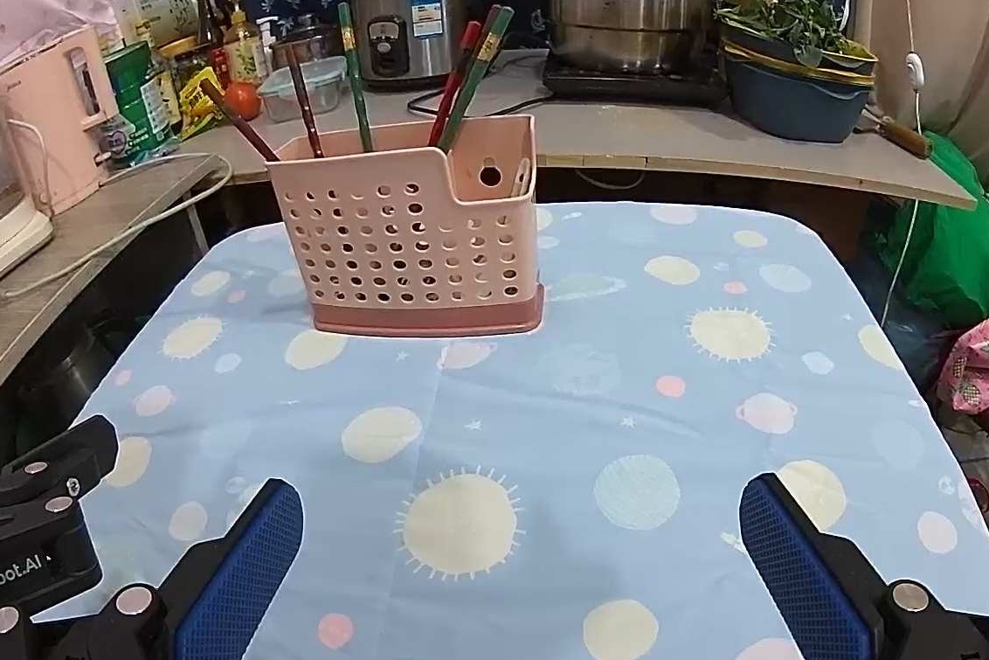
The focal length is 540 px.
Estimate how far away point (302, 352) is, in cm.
39.8
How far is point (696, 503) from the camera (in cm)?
27.4
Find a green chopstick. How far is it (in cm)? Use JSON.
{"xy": [345, 12], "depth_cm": 33.1}
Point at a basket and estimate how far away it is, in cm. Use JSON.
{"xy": [418, 241], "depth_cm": 35.8}
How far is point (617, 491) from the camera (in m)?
0.284
